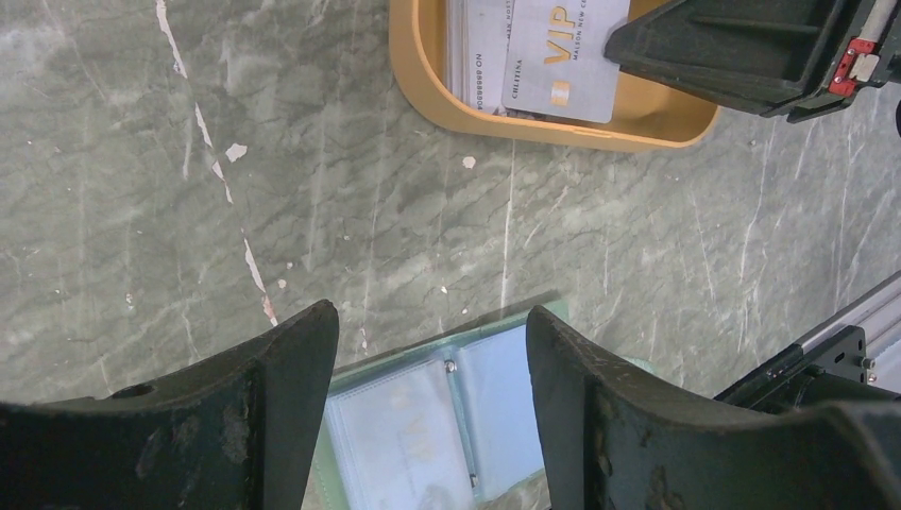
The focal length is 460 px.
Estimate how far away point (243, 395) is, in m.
0.082
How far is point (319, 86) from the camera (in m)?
0.207
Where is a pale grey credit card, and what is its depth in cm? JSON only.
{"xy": [561, 74], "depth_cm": 21.9}
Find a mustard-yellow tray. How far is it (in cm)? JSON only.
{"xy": [664, 119], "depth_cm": 28.5}
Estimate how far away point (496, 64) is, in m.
0.211
